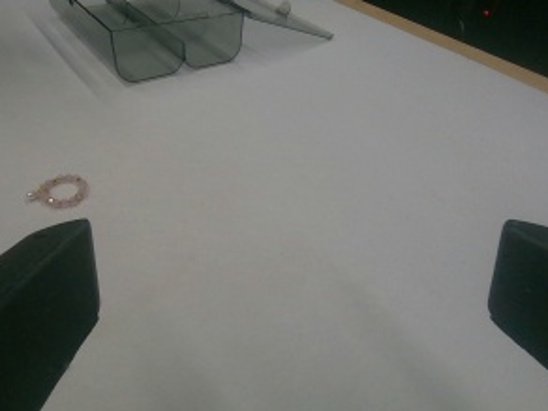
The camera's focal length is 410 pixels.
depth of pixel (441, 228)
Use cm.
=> About 24.6 centimetres.
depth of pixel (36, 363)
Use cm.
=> About 6.9 centimetres.
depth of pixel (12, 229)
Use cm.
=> About 20.1 centimetres.
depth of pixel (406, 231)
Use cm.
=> About 24.0 centimetres.
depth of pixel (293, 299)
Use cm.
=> About 19.4 centimetres.
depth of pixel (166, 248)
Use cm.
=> About 20.7 centimetres.
